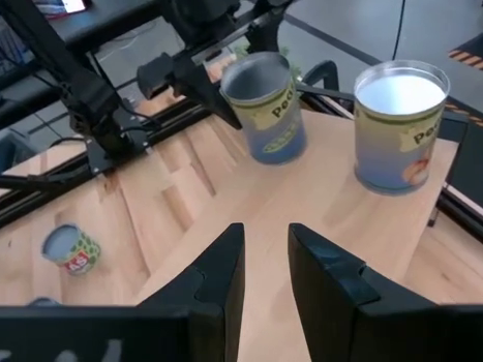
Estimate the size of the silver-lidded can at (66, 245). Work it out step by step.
Real size ~ 8.2 cm
Edge pixels: (51, 233), (92, 266)
Apparent size = sqrt((92 - 51)**2 + (266 - 233)**2) = 53 px
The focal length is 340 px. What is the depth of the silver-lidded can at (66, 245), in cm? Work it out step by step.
Depth = focal length * real size / apparent size = 340 * 8.2 / 53 = 52.6 cm
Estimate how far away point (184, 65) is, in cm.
31.4
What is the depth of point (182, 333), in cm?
3.7
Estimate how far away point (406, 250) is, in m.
0.277
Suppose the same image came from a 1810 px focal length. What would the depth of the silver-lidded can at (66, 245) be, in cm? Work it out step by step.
Depth = focal length * real size / apparent size = 1810 * 8.2 / 53 = 280.0 cm
